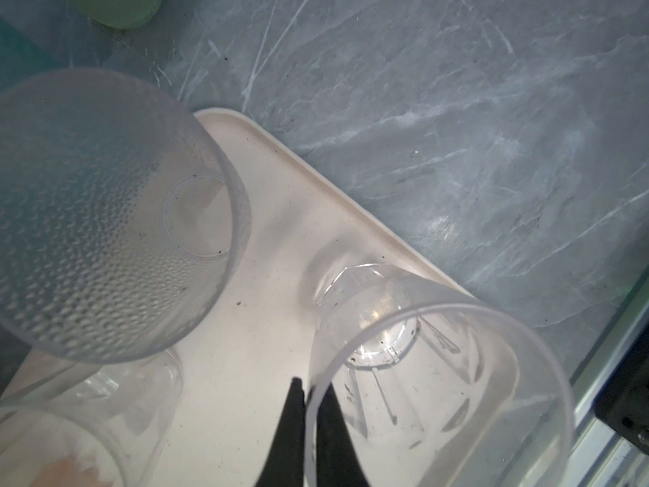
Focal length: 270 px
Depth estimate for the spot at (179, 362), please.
17.7 cm

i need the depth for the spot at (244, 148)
16.7 cm

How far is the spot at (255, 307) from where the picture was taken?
17.9 cm

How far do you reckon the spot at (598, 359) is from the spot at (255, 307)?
25.7 cm

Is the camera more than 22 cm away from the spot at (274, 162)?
no

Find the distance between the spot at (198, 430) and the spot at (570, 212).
29.4 cm

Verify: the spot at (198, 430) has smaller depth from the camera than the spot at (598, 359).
yes

